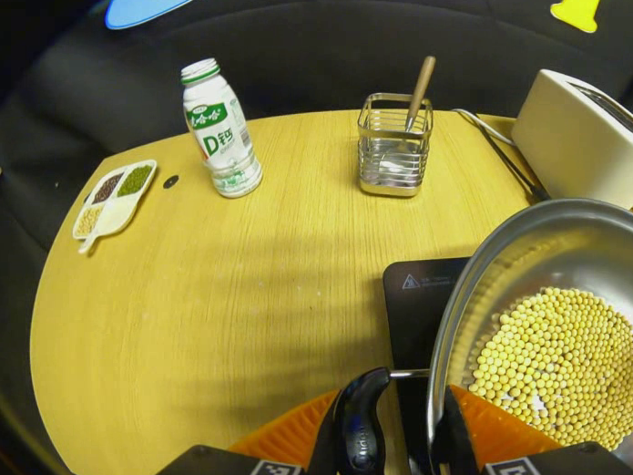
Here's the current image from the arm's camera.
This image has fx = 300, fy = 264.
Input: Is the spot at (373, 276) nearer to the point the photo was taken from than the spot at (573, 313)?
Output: no
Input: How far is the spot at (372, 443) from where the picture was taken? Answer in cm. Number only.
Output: 8.5
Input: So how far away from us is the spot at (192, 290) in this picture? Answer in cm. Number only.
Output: 29.9
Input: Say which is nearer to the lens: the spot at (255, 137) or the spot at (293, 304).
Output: spot at (293, 304)
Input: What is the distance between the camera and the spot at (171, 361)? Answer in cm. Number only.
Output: 25.0
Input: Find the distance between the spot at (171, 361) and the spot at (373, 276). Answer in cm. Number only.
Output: 23.4
